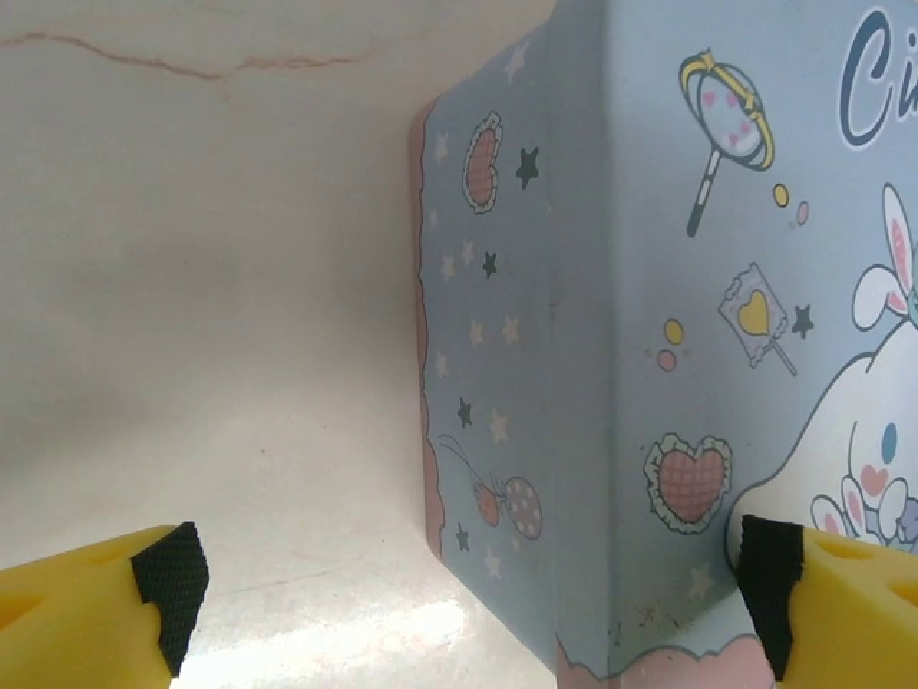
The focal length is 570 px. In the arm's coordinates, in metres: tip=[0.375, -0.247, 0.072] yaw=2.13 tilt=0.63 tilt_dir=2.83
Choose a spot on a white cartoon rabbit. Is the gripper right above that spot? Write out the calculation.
White cartoon rabbit: pixel (846, 480)
Spot straight below the gripper: (363, 473)
Error right in the image ~ 0.069 m
Error up in the image ~ 0.007 m
Image right, in the arm's axes = (cos(yaw), sin(yaw)) = (cos(2.13), sin(2.13)) = (-0.531, 0.848)
Image up, in the arm's axes = (-sin(yaw), cos(yaw)) = (-0.848, -0.531)
Move = error right * image right + error up * image up = 0.069 * (-0.531, 0.848) + 0.007 * (-0.848, -0.531) = (-0.043, 0.055) m
New position = tip + move = (0.375, -0.247) + (-0.043, 0.055) = (0.332, -0.192) m
Length of the move = sqrt((-0.043)**2 + 0.055**2) = 0.070 m
Lined up (within 0.02 m)? 0.070 >= 0.02, so no
